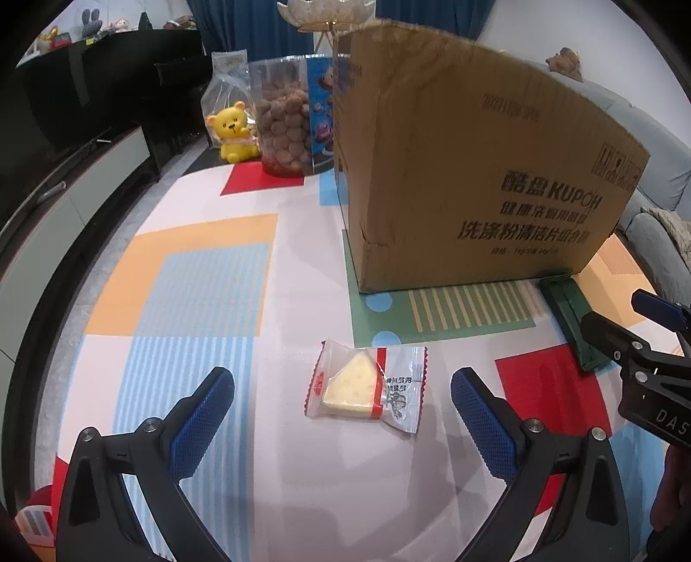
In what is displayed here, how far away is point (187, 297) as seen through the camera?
172mm

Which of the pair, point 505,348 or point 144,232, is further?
point 144,232

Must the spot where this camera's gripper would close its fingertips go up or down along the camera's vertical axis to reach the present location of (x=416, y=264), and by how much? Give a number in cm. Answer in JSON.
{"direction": "up", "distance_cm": 5.2}

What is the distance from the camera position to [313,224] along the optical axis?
0.220 m

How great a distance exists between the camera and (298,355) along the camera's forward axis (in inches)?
5.76

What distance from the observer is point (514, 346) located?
146mm

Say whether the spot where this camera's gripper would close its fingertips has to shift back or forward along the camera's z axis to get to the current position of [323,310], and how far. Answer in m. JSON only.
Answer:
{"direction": "forward", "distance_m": 0.035}

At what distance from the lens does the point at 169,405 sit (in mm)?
122

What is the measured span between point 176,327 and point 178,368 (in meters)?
0.031

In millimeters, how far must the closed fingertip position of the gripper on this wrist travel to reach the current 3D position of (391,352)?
27

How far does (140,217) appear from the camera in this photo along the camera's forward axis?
993 millimetres

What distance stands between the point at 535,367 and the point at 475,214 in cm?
10.7

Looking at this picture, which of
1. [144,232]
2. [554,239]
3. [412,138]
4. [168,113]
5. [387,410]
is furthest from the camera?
[168,113]

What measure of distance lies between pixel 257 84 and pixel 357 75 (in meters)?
0.182

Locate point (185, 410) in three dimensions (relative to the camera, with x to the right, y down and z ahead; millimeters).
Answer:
(-53, 40, 72)

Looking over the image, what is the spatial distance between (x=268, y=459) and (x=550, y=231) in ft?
0.712

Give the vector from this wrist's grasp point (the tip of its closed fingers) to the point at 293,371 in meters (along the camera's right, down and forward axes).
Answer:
(-0.026, 0.008, 0.010)

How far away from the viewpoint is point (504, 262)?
0.519ft

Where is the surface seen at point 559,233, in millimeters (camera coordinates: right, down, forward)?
(152, -42, 137)

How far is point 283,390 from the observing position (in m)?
0.133

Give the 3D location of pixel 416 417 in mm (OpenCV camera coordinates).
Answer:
(35, 59, 114)

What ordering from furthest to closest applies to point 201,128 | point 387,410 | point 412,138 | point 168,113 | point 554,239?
point 201,128 > point 168,113 > point 554,239 > point 387,410 > point 412,138

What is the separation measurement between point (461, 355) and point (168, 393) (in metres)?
0.178

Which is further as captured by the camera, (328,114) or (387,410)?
(328,114)

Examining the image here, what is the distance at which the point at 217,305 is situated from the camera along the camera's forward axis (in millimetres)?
168

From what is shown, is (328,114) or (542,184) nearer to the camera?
(542,184)

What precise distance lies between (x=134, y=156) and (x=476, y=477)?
1.669m
